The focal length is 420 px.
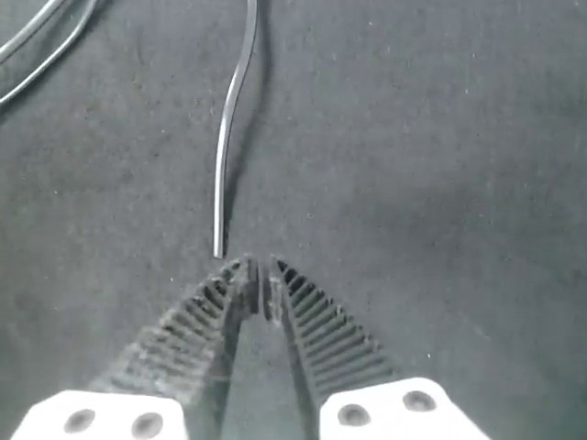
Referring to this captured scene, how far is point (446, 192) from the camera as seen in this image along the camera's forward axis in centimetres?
19.9

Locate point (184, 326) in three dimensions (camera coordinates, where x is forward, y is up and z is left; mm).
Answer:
(98, -27, 24)

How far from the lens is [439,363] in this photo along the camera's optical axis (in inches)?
7.76

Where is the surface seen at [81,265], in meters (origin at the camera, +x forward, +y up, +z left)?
(0.197, -0.024, 0.098)

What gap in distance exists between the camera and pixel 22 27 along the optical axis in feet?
0.654

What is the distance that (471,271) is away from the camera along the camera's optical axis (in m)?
0.198

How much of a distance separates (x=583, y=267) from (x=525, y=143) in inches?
2.56

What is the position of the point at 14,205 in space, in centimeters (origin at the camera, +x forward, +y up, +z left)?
(19.8, 0.4, 13.0)

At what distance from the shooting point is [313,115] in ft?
0.653

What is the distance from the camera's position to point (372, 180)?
0.199 metres

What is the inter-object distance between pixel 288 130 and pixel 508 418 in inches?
6.74

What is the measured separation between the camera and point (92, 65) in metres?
0.199

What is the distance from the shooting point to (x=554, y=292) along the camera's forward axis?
0.198 m

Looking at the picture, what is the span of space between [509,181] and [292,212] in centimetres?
10.4

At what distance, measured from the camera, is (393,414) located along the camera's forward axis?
74mm

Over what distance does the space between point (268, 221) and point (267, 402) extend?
8.5cm

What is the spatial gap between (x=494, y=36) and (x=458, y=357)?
15.4cm

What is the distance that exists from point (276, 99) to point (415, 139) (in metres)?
0.069
